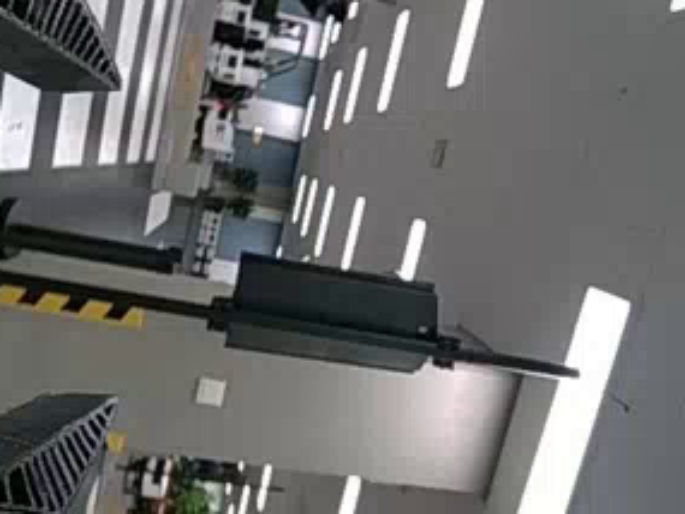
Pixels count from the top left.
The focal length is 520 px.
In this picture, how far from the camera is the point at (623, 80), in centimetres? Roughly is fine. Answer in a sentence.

From the viewpoint of this photo, the point at (623, 80) is 237 centimetres away.

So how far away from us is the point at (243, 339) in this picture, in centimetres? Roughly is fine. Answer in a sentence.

The point at (243, 339) lies at roughly 170 centimetres from the camera.

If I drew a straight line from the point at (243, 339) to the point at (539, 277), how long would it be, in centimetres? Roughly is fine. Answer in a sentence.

The 3D distance between the point at (243, 339) and the point at (539, 277) comes to 168 centimetres.

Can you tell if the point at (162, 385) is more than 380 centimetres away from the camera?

No.

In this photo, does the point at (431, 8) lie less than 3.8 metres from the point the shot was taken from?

No.

